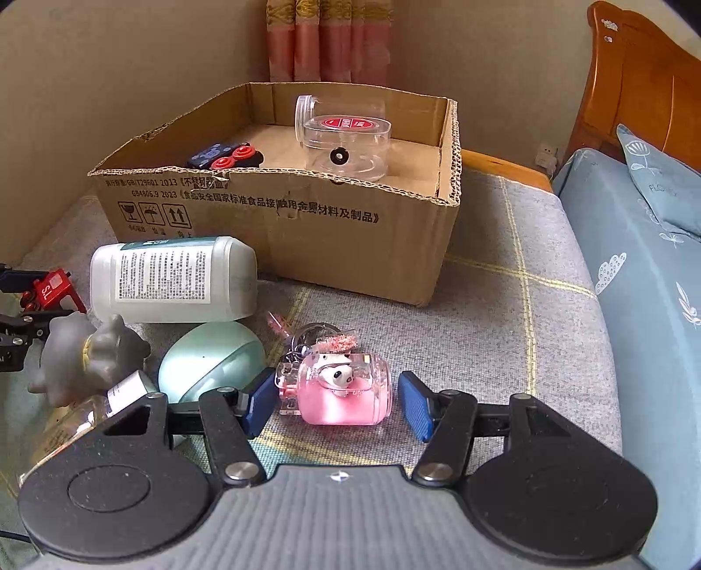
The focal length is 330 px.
1. Give me the depth of the pink keychain near (x=340, y=390).
(A) 209 mm (B) 119 mm (C) 38 mm (D) 68 mm
B
2. Give me the depth of the mint case near (x=210, y=357).
(A) 71 mm (B) 148 mm (C) 102 mm
B
3. Give me the depth of point (x=273, y=136).
(A) 202 mm (B) 336 mm (C) 73 mm (D) 121 mm
B
4. Give me the depth of point (x=434, y=335).
(A) 320 mm (B) 107 mm (C) 185 mm (D) 62 mm
C
5. Give me the depth of point (x=90, y=353).
(A) 28 mm (B) 266 mm (C) 125 mm (D) 59 mm
C
6. Give me the depth of point (x=200, y=175).
(A) 441 mm (B) 264 mm (C) 158 mm (D) 738 mm
C
7. How far away from the viewer does point (x=465, y=241) sit?
(A) 116 mm (B) 500 mm (C) 240 mm
C
